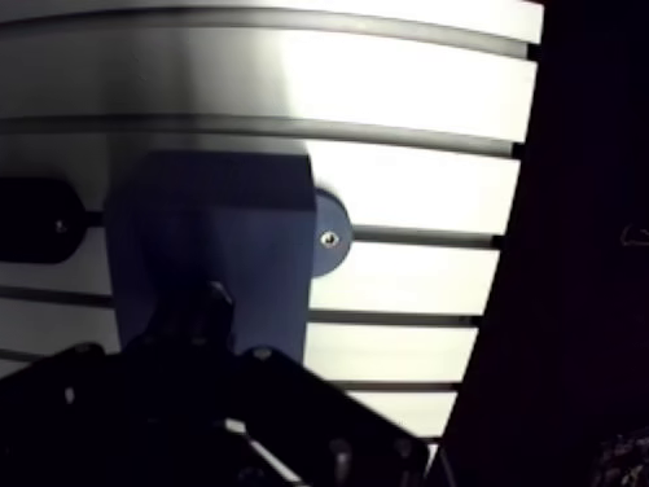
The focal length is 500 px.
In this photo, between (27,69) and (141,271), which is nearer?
(141,271)

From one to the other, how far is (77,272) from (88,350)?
5.71 inches

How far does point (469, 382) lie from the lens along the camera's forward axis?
5.156 ft

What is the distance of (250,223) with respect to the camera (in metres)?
0.165

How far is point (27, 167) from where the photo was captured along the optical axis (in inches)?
8.61

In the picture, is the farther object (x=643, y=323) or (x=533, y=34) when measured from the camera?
(x=643, y=323)

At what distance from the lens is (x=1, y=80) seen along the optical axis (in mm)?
197

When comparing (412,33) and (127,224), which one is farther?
(412,33)

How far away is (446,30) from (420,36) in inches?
0.53

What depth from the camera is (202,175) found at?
192 mm

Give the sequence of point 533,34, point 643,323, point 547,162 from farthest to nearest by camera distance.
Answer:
point 643,323 > point 547,162 > point 533,34

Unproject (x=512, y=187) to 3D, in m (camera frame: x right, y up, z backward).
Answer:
(0.096, 0.029, -0.239)

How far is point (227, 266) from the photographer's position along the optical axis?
0.560 ft

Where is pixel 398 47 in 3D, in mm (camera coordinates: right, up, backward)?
(34, 87, -207)

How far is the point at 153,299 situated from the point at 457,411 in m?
1.646

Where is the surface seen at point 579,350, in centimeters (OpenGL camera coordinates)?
(90.6, -36.8, -155.8)

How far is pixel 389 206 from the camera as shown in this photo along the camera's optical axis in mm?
240

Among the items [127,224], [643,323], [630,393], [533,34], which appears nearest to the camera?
[127,224]

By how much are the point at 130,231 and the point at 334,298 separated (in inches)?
4.97

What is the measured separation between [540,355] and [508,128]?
1538mm

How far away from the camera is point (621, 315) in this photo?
4.957 feet

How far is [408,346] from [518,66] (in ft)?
0.535

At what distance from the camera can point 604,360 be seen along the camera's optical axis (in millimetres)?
1592
